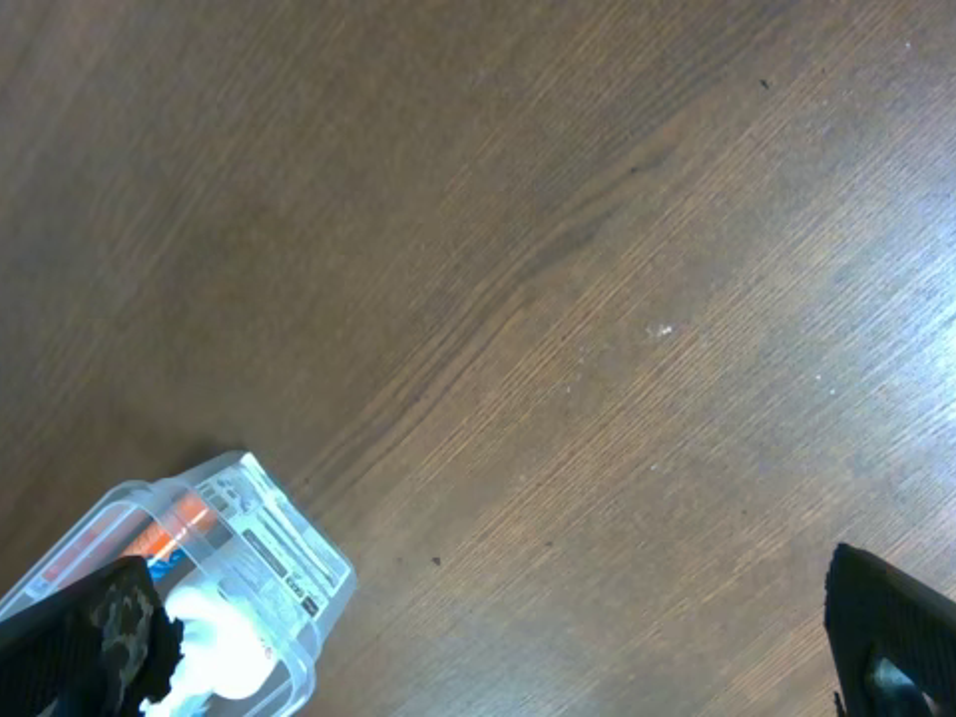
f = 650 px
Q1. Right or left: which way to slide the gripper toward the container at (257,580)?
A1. left

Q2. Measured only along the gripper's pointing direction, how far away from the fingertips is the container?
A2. 17.1 cm

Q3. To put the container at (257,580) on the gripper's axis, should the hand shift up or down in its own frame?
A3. down

